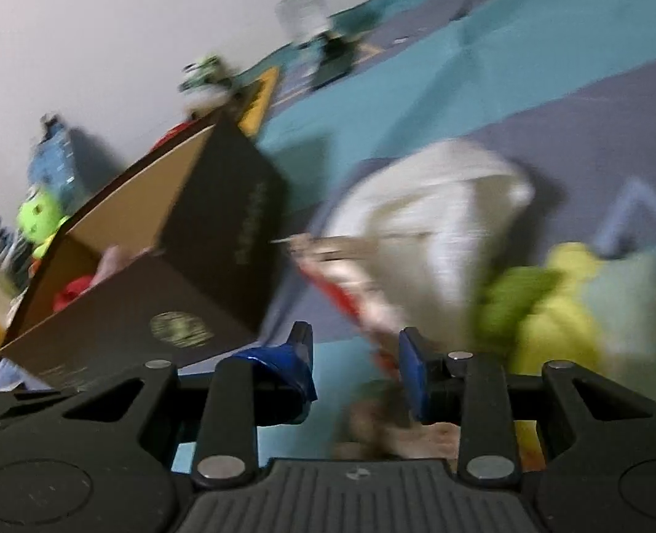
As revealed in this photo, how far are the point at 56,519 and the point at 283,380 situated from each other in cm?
6.3

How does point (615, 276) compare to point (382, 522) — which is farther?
point (615, 276)

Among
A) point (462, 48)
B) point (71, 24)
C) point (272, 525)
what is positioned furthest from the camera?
point (71, 24)

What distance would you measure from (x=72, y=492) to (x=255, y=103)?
2.318 feet

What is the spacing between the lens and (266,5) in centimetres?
67.2

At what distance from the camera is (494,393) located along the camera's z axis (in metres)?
0.08

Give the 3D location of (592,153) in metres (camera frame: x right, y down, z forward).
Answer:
(0.172, -0.071, 0.257)

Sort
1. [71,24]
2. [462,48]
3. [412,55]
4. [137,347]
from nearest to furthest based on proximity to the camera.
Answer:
[137,347], [462,48], [412,55], [71,24]

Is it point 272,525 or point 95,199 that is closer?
point 272,525

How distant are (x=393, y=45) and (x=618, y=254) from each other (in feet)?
1.52

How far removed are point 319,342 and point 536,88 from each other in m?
0.26

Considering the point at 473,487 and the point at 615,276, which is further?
the point at 615,276

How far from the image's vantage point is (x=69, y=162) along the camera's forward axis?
85.4 cm

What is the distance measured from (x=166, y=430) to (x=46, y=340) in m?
0.38

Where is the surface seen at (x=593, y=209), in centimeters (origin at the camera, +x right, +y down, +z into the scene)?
(15.4, -3.0, 23.4)

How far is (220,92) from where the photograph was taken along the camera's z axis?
0.75 metres

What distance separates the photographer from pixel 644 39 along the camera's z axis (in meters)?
0.28

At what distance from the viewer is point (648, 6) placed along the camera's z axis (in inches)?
11.64

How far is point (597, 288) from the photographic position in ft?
0.47

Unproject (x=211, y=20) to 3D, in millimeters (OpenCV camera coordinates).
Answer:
(-211, -422, 701)

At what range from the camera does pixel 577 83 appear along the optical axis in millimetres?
302

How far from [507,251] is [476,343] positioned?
7.9 cm

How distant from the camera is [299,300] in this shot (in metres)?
0.34
